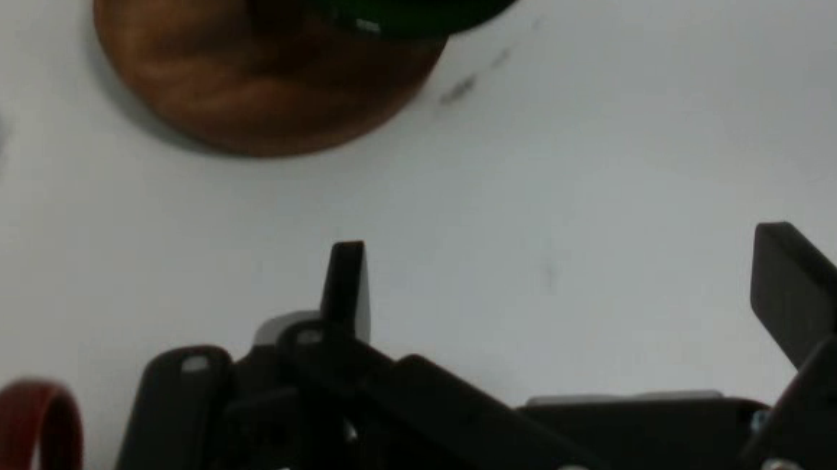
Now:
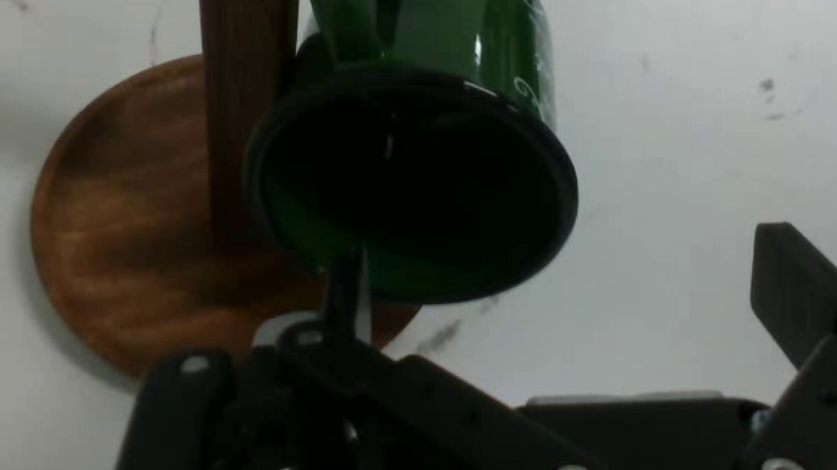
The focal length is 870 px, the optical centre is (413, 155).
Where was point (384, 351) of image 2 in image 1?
[412, 103]
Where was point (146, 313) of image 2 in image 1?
[205, 87]
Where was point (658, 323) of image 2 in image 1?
[655, 59]
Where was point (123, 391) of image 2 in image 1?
[190, 151]
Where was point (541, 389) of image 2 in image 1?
[552, 121]
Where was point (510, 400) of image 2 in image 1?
[525, 131]
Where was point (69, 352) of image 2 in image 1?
[146, 124]
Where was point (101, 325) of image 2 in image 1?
[169, 98]
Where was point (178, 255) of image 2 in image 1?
[224, 40]
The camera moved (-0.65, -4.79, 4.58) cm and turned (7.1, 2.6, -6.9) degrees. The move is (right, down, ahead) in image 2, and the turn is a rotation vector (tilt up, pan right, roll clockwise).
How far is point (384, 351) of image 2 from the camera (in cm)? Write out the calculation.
Match in image 1: (412, 103)
Lens distortion: small
With the camera's turn undone = (412, 103) rotated by (-7.1, -2.6, 6.9) degrees = (372, 209)
Shift in y = 209 − 351 = -142 px
Pixels from centre = 209 − 155 = 54 px
Depth = (focal length × move down − pixels from centre × move ahead) ÷ shift = (870 × (-4.79) − 54 × 4.58) ÷ (-142) = (-4167.3 − 247.32) ÷ (-142) = -4414.62 ÷ (-142) = 31.1 cm
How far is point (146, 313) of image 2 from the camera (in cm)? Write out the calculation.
Match in image 1: (205, 87)
Lens distortion: small
With the camera's turn undone = (205, 87) rotated by (-7.1, -2.6, 6.9) degrees = (167, 167)
Shift in y = 167 − 313 = -146 px
Pixels from centre = 167 − 155 = 12 px
Depth = (focal length × move down − pixels from centre × move ahead) ÷ shift = (870 × (-4.79) − 12 × 4.58) ÷ (-146) = (-4167.3 − 54.96) ÷ (-146) = -4222.26 ÷ (-146) = 28.9 cm
